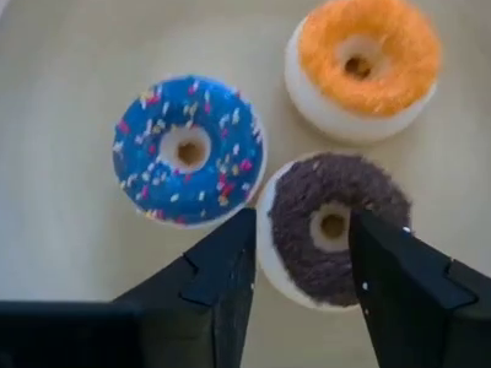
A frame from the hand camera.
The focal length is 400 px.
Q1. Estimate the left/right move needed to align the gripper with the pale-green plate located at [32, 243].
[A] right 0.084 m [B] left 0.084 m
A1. [B] left 0.084 m

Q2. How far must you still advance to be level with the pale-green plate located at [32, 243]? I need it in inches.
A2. 0.4 in

